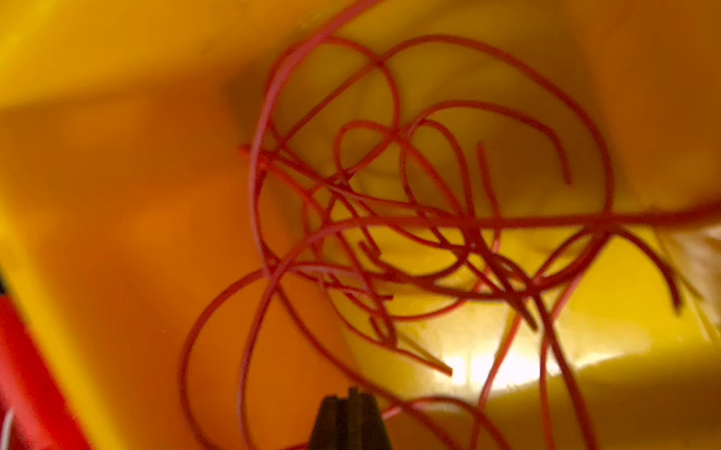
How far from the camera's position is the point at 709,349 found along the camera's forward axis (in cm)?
11.6

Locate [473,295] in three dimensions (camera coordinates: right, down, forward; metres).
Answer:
(0.033, 0.018, 0.130)

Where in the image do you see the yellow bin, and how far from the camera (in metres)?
(137, 2), 0.069 metres

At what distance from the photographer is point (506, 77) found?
0.364 ft

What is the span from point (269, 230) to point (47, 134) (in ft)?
0.224

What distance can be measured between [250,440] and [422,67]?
0.102 m

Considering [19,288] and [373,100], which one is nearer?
[19,288]

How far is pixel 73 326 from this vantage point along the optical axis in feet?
0.280

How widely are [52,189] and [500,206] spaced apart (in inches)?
4.36

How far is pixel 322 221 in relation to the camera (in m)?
0.141

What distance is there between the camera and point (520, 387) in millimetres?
138

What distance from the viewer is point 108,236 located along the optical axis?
9.7 centimetres

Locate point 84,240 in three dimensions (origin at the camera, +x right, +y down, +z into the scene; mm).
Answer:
(-61, 3, 92)

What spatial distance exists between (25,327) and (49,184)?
0.032 m

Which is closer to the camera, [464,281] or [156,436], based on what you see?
[156,436]

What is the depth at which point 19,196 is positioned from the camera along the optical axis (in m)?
0.083

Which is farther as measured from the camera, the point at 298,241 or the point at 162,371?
the point at 298,241

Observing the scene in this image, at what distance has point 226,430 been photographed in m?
0.108
